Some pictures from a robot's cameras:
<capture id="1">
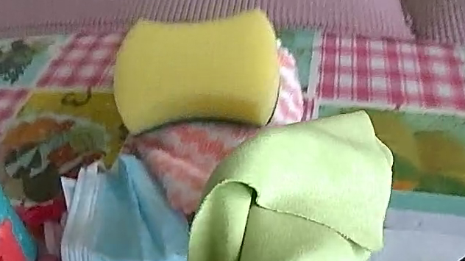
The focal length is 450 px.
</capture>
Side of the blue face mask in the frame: left.
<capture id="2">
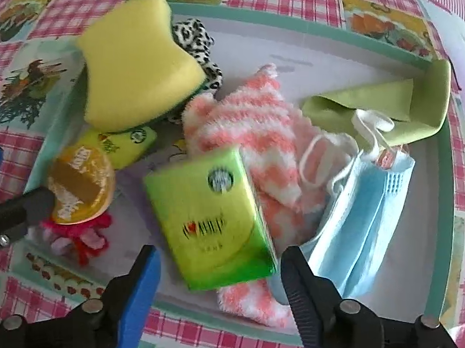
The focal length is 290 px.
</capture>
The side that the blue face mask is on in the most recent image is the right.
